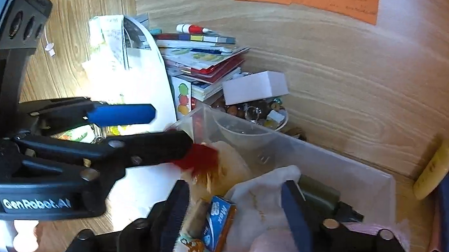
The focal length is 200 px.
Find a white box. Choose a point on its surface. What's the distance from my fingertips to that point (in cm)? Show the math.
Where the fingertips would meet: pixel (235, 191), depth ≈ 12.9 cm
White box: pixel (266, 84), depth ≈ 23.9 cm
Forward = object depth − fingertip depth = 23.9 − 12.9 = 11.0 cm
Right of the fingertips ≈ 4.0 cm
Down from the fingertips ≈ -10.1 cm
Distance = √(forward² + right² + down²) = √(11.0² + 4.0² + (-10.1)²) = 15.5 cm
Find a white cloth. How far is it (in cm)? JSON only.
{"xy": [256, 197], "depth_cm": 16.5}
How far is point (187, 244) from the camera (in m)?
0.125
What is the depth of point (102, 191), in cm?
6.2
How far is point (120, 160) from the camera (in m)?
0.084
